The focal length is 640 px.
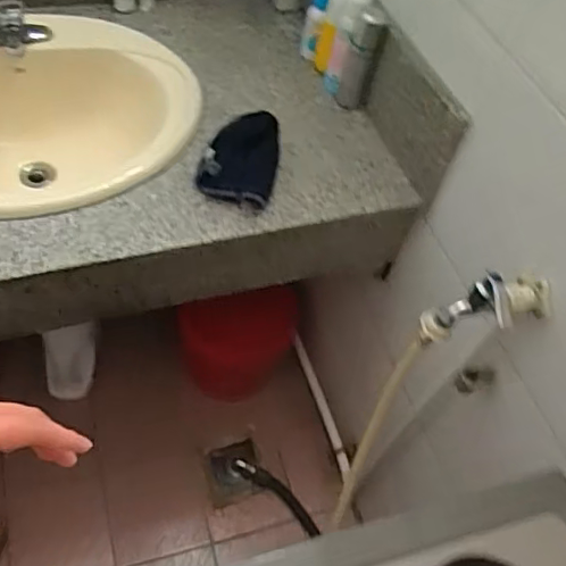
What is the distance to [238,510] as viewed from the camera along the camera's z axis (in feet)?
4.732

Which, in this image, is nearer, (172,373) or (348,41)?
(348,41)

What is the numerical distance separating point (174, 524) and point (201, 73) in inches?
37.88

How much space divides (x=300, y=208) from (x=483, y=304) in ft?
0.950

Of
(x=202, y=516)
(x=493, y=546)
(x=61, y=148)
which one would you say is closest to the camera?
(x=493, y=546)

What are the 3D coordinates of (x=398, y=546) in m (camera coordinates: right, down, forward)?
(0.108, 0.247, 0.633)

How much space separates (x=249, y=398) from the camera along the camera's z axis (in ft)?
5.138

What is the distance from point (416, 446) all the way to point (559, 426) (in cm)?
28.7

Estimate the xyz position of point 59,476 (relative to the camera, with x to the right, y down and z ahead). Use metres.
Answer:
(-0.503, 0.433, 1.448)

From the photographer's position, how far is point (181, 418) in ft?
5.106

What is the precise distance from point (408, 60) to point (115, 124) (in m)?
0.497

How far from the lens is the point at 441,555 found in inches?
24.24

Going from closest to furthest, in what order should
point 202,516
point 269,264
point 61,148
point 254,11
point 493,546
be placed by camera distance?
1. point 493,546
2. point 269,264
3. point 61,148
4. point 254,11
5. point 202,516

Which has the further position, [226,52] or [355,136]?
[226,52]

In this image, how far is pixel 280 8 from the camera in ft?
3.900

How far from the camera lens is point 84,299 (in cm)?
86.6

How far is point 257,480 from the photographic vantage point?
1.469 metres

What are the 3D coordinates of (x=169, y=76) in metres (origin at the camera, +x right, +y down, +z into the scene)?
(-0.188, -0.342, 1.027)

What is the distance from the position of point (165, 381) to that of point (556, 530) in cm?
106.1

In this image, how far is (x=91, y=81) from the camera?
1052 millimetres

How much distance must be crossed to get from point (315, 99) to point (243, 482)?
2.855ft

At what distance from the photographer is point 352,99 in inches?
42.19

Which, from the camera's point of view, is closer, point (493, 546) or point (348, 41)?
point (493, 546)
